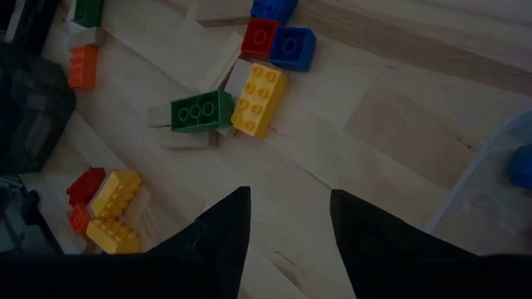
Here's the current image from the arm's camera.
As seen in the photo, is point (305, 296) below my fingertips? Yes.
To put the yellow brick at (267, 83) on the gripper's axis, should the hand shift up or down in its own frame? Move up.
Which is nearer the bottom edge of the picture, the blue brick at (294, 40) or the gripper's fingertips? The gripper's fingertips are nearer the bottom of the picture than the blue brick at (294, 40).
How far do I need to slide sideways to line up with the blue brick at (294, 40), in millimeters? 12 mm to the right, approximately.
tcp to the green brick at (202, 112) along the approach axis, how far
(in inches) Close to 6.4 in.
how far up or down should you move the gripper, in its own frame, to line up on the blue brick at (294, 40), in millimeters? It's 63 mm up.
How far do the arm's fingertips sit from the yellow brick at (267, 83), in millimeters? Approximately 160 mm.
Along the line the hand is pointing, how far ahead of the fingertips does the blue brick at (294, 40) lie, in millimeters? Approx. 157 mm.
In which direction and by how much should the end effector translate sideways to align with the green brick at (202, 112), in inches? Just about 2.9 in to the left.
